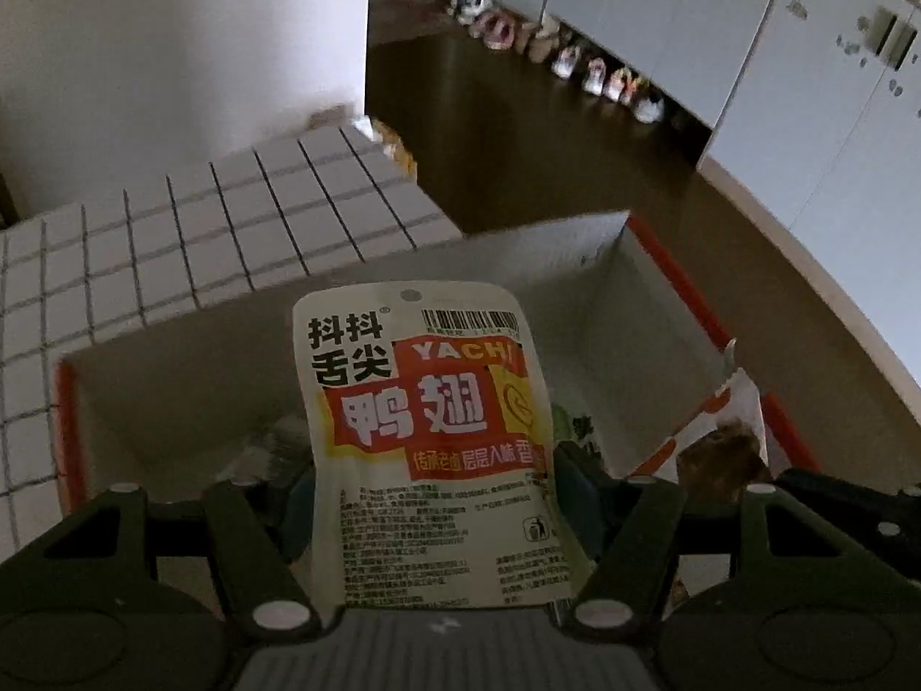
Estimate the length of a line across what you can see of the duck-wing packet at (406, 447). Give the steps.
Real size ≈ 6.6 cm
Endpoints: (312, 455), (552, 437)
Size in pixels = √((552 − 312)² + (455 − 437)²) = 241 px
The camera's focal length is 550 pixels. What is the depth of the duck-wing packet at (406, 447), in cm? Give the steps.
Depth = focal length × real size ÷ size in pixels = 550 × 6.6 ÷ 241 = 15.1 cm
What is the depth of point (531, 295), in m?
0.286
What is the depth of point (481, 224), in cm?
149.7
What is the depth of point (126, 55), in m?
0.797
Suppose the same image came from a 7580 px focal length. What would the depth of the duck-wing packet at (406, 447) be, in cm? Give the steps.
Depth = focal length × real size ÷ size in pixels = 7580 × 6.6 ÷ 241 = 207.6 cm
